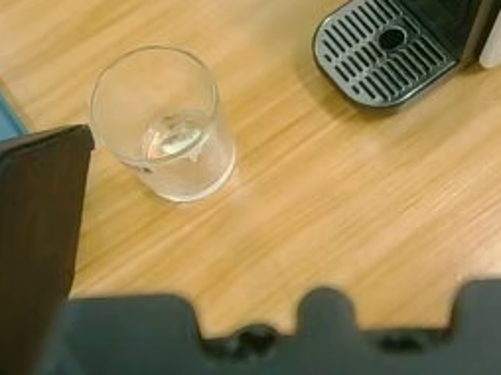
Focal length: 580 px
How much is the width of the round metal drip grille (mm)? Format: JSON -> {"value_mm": 79}
